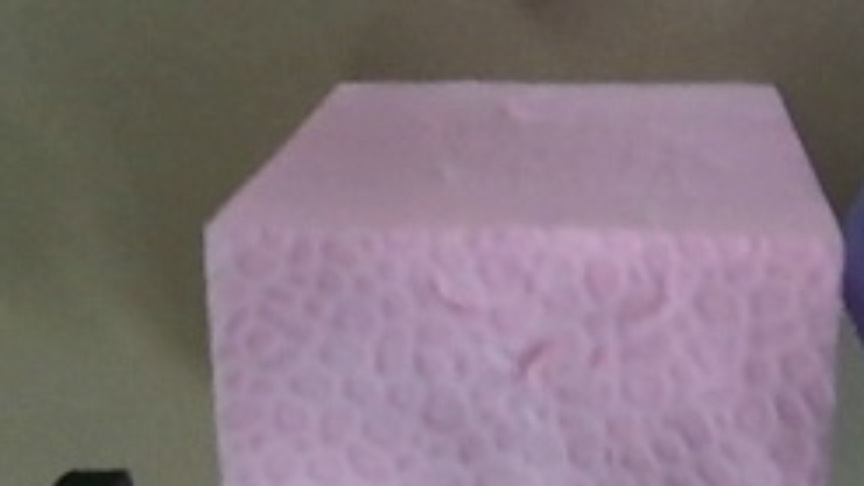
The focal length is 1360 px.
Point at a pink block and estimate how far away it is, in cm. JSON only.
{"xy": [526, 316], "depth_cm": 12.8}
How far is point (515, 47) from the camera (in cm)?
18.6
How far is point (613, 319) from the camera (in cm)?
12.8
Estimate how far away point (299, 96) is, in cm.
18.8
